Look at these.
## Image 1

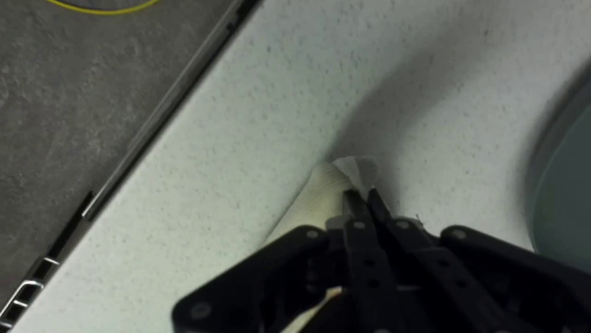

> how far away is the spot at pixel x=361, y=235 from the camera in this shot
12.1 cm.
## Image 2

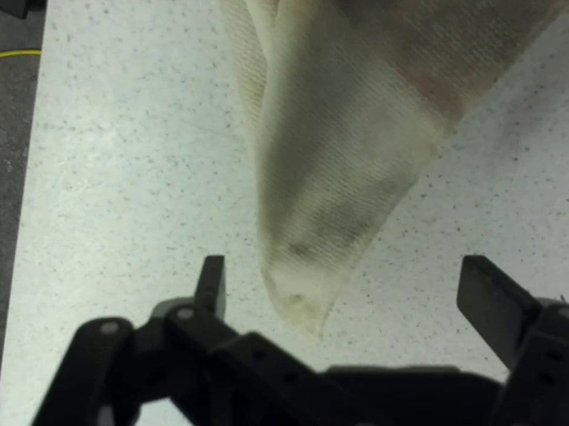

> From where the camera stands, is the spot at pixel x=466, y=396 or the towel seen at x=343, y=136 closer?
The spot at pixel x=466, y=396.
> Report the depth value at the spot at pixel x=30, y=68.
101.8 cm.
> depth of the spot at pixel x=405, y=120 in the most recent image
16.6 cm.
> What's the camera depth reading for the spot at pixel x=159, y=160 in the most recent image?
20.7 cm.
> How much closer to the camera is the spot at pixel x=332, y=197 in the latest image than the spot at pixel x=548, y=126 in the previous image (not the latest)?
7.3 cm.
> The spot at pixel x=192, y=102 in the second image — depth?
19.6 cm.
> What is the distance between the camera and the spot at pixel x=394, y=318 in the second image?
25.9 cm.
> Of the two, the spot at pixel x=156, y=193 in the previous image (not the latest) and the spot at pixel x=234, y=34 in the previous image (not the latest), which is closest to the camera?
The spot at pixel x=234, y=34 in the previous image (not the latest).
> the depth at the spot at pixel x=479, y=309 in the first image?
7.7 cm.
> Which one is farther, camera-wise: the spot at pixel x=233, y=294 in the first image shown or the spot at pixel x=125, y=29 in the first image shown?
The spot at pixel x=125, y=29 in the first image shown.
